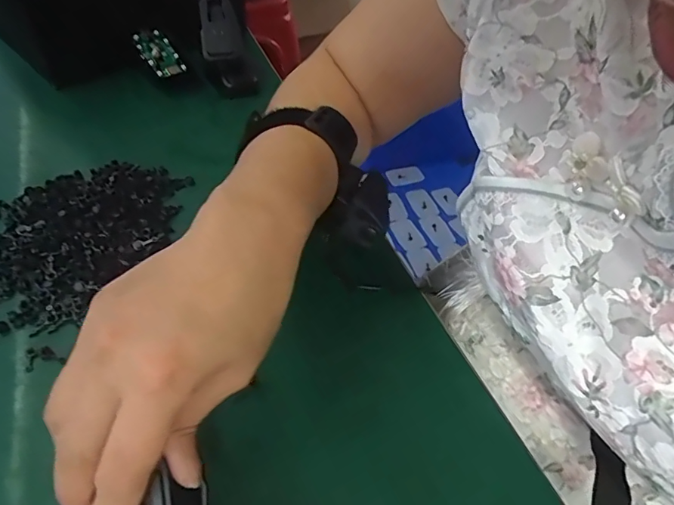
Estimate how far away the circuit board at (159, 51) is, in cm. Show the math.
Opposite edges: (142, 30), (173, 76)
Real span ≈ 5.6 cm
Span in the image = sqrt((173 - 142)^2 + (76 - 30)^2) = 55 px
Focal length ≈ 470 px
Distance = focal length * real span / span in the image = 470 * 5.6 / 55 = 47.9 cm
